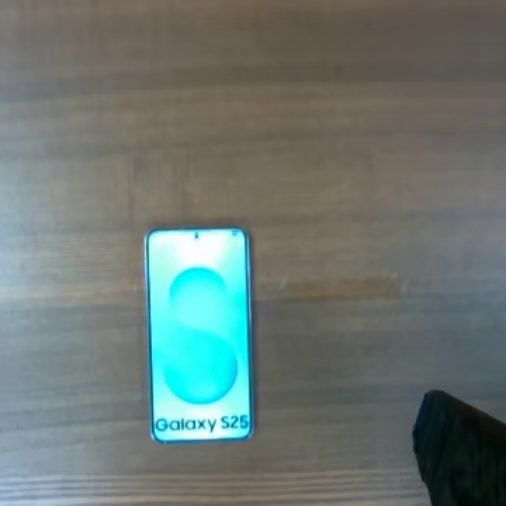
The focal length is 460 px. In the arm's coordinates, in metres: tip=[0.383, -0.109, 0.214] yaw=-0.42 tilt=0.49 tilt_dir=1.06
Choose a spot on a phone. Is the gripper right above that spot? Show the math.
Phone: pixel (198, 257)
Going straight down, the gripper lands at: (181, 313)
Error right in the image: about 0.012 m
Error up in the image: about 0.039 m
Image right, in the arm's axes = (cos(yaw), sin(yaw)) = (cos(-0.42), sin(-0.42)) = (0.913, -0.408)
Image up, in the arm's axes = (-sin(yaw), cos(yaw)) = (0.408, 0.913)
Move = error right * image right + error up * image up = 0.012 * (0.913, -0.408) + 0.039 * (0.408, 0.913) = (0.027, 0.031) m
New position = tip + move = (0.383, -0.109) + (0.027, 0.031) = (0.410, -0.078) m
Distance to move = sqrt(0.027^2 + 0.031^2) = 0.041 m
Lined up (within 0.02 m)? 0.041 >= 0.02, so no
